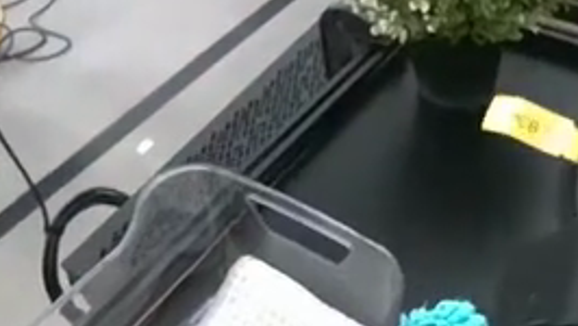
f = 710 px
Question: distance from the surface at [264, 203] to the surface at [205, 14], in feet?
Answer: Around 6.7 ft.

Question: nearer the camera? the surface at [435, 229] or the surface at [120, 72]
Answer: The nearer one is the surface at [435, 229].

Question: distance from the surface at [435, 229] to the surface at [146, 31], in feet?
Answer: Around 6.6 ft.

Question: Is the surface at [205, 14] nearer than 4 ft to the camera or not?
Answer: No.

